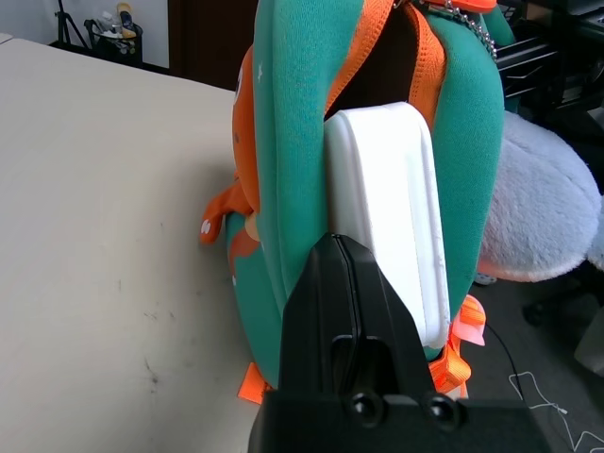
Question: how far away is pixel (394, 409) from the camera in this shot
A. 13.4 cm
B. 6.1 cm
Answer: B. 6.1 cm

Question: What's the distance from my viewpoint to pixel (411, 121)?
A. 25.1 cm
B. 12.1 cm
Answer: B. 12.1 cm

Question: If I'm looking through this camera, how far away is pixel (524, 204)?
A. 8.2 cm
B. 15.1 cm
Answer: B. 15.1 cm

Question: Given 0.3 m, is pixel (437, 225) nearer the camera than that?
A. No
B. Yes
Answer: B. Yes

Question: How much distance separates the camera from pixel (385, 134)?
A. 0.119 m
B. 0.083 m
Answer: A. 0.119 m

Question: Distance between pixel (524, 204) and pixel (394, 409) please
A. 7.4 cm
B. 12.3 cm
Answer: B. 12.3 cm

